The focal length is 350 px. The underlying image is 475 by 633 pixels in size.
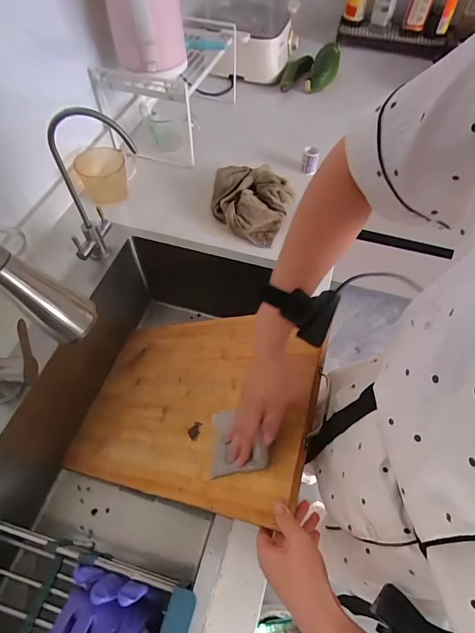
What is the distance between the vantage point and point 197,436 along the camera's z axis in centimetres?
52.3

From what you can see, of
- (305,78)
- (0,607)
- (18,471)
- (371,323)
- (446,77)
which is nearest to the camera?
(446,77)

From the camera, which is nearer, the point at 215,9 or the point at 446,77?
the point at 446,77

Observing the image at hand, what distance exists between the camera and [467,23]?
1067mm

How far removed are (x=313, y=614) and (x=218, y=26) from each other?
113.2cm

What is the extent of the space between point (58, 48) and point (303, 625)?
0.951 meters

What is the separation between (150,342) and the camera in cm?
72.8

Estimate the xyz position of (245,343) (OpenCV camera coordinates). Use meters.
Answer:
(0.013, 0.048, 0.588)

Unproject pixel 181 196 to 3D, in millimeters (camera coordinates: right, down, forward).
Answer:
(-129, -271, 826)

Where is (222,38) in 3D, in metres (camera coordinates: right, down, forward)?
(-0.038, -0.685, 0.912)

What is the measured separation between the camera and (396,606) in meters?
0.293

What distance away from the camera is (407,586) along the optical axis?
0.306m

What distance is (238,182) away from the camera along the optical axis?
746 mm

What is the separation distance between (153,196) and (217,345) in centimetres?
38.7

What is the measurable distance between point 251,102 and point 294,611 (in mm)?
1126

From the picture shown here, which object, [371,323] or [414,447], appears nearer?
[414,447]

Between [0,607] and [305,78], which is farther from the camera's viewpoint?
[305,78]

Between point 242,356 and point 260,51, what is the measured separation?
2.822 ft

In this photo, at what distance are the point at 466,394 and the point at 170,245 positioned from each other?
61.1 cm

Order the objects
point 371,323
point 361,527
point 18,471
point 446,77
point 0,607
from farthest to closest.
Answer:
point 371,323 > point 18,471 > point 0,607 > point 361,527 > point 446,77

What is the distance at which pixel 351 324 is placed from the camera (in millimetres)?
1415

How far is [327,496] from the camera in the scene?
406mm

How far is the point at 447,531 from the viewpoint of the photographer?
0.699 ft
